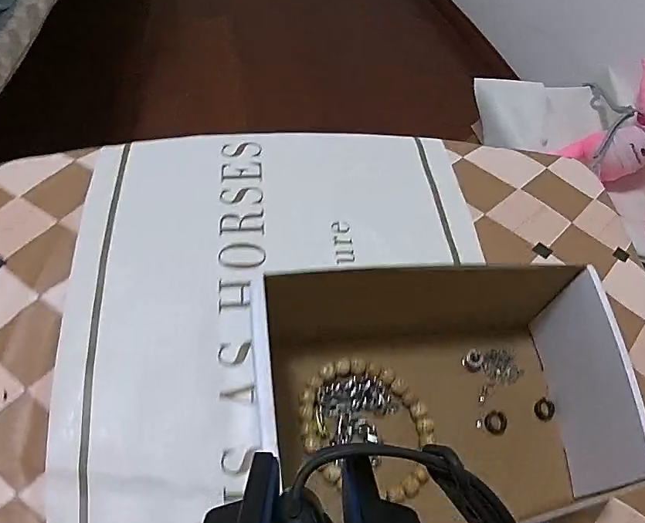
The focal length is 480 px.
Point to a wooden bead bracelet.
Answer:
[366,370]

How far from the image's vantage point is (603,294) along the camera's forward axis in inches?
8.64

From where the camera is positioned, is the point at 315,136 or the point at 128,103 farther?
the point at 128,103

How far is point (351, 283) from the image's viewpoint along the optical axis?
217mm

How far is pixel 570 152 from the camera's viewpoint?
78.6cm

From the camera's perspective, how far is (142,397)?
0.231m

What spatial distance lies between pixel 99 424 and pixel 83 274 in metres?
0.099

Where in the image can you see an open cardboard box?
[598,374]

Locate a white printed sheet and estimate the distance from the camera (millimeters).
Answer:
(165, 312), 262 millimeters

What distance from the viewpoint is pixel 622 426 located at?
0.193 m

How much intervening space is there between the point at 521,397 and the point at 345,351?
11.0cm

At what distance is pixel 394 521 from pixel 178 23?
1548 millimetres

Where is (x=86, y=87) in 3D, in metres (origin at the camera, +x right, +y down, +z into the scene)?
(-0.613, -0.488, 1.093)

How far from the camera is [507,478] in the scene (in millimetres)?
228

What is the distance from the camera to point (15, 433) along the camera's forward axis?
0.680 feet

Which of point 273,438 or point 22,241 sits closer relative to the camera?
point 273,438

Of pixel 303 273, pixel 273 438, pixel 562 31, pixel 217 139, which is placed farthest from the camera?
pixel 562 31

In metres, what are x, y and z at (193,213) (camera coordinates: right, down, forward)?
(-0.084, -0.033, 0.305)

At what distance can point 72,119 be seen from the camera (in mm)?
1015

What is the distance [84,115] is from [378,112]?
2.355ft
